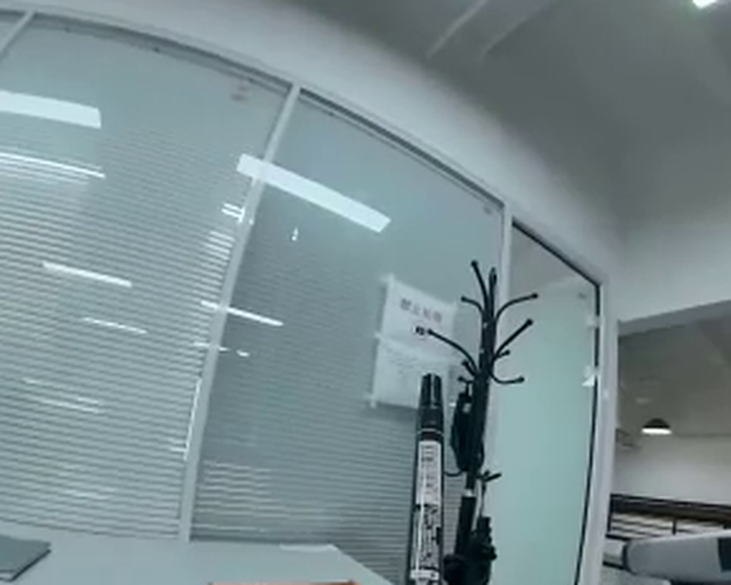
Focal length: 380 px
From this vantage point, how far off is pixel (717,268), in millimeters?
1777 mm
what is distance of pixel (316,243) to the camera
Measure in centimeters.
139.7 cm
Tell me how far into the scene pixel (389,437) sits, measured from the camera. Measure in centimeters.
128.3 cm
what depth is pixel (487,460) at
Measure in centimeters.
147.2 cm
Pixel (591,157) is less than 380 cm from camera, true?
Yes
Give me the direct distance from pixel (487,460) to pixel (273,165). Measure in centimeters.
144.6 cm
